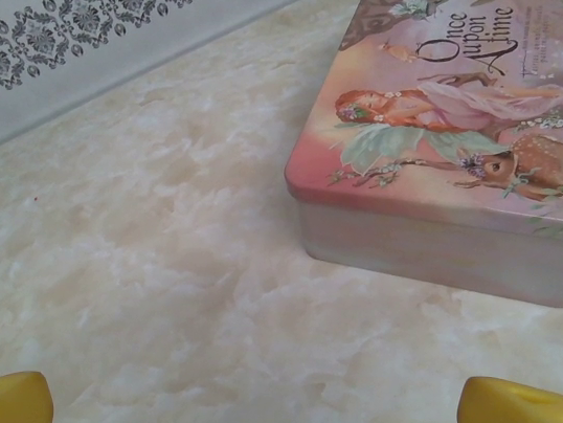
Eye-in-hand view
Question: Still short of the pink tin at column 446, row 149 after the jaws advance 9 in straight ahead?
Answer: No

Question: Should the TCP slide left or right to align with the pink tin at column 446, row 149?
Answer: Pretty sure it's right.

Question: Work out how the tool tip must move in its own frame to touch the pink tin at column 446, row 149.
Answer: It's 4.2 in to the right, 0.8 in up and 6.2 in forward.

